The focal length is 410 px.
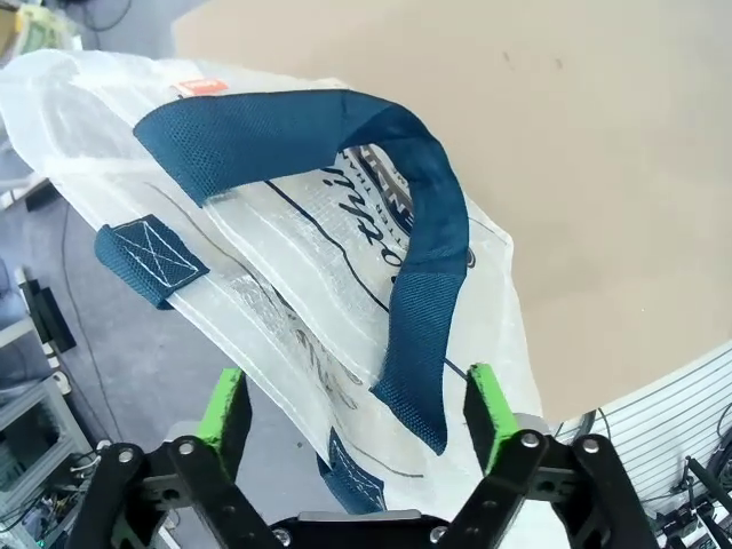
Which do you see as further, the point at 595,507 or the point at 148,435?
the point at 148,435

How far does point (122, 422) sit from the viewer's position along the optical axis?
61.59 inches

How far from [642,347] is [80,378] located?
1971 millimetres

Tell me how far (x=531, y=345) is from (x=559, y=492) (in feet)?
1.205

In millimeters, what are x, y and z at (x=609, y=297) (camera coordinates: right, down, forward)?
(278, 20, 416)

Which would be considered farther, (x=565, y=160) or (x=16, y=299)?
(x=16, y=299)

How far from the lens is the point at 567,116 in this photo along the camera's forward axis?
14.41 inches

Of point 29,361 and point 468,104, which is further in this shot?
point 29,361

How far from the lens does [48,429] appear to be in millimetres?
1406

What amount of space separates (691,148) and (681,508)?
2.629 ft

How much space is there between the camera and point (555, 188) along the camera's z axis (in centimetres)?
38.7

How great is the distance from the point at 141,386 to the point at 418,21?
165.9 centimetres

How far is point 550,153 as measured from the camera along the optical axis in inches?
14.88

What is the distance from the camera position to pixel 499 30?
346 mm

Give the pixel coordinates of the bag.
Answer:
[286, 275]

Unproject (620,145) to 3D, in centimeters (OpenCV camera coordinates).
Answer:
(27.4, -14.4, 37.0)

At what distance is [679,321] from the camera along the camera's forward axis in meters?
0.420

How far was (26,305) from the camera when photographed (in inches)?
53.94
